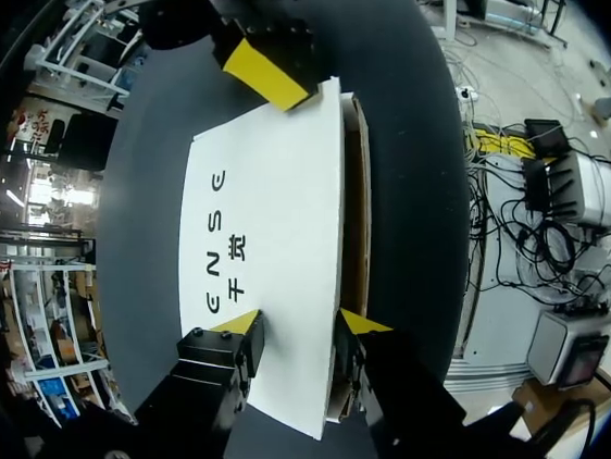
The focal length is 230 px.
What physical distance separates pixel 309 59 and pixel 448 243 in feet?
0.452

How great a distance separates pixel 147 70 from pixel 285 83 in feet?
2.081

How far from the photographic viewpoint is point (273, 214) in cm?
11.9

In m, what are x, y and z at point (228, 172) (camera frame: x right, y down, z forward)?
(-0.051, -0.038, 0.145)

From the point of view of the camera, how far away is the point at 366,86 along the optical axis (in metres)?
0.157

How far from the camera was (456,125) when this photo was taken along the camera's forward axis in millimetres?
128

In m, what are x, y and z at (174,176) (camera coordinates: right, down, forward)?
(-0.166, -0.068, 0.253)

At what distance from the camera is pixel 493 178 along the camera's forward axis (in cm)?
62.6

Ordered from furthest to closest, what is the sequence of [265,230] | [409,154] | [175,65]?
[175,65]
[409,154]
[265,230]

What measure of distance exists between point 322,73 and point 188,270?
8.18 inches

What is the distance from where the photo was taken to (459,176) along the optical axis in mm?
128

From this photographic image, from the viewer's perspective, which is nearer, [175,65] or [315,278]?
[315,278]

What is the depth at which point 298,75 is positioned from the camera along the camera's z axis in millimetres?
91

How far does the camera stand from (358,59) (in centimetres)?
16.1

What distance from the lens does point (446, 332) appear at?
124mm

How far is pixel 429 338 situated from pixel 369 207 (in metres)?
0.102

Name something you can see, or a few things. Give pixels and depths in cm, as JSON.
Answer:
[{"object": "white box", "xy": [269, 246], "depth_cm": 11.9}]

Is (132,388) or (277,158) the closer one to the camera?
(277,158)
